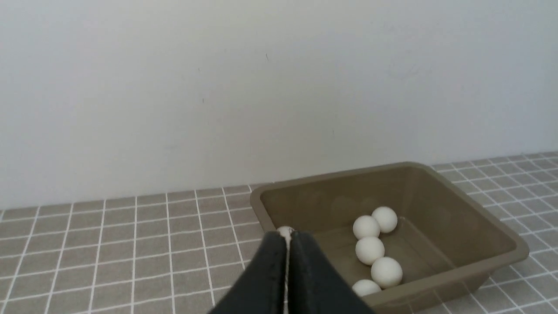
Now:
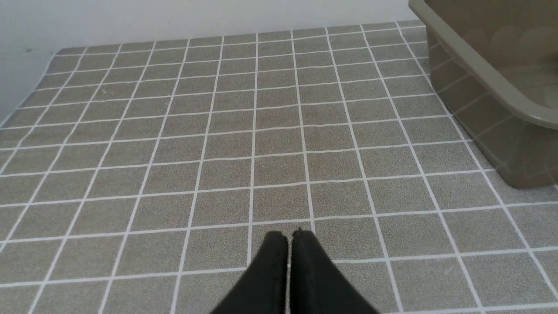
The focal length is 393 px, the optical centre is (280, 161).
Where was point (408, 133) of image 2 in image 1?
hidden
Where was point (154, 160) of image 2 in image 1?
out of view
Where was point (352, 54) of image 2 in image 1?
[215, 216]
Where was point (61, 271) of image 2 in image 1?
out of view
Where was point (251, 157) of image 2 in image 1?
out of view
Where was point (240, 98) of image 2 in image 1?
[120, 268]
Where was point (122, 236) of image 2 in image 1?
out of view
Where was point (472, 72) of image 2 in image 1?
hidden
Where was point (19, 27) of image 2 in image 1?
out of view
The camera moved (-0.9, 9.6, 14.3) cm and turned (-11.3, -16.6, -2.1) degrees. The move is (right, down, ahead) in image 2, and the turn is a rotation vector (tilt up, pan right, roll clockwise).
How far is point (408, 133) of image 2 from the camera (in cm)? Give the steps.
Match in image 1: hidden, so can't triangulate
Depth ≈ 37.6 cm
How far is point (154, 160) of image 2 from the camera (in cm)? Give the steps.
Match in image 1: out of view, so can't triangulate
Depth ≈ 36.8 cm
